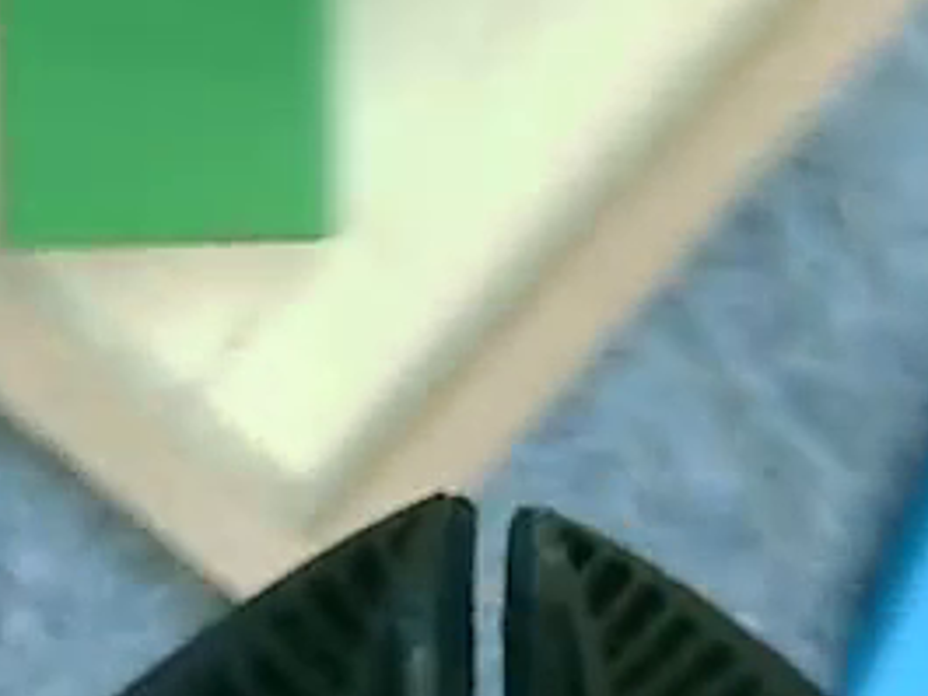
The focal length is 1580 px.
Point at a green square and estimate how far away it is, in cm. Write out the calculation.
Location: (162, 89)
Edge pixels: (2, 77), (328, 72)
Size in pixels = sqrt((328 - 2)^2 + (77 - 72)^2) = 326 px
Real size ≈ 3.3 cm
Distance = focal length * real size / size in pixels = 1580 * 3.3 / 326 = 16.0 cm
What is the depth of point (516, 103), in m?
0.175
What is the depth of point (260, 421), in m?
0.178
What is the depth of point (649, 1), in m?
0.175
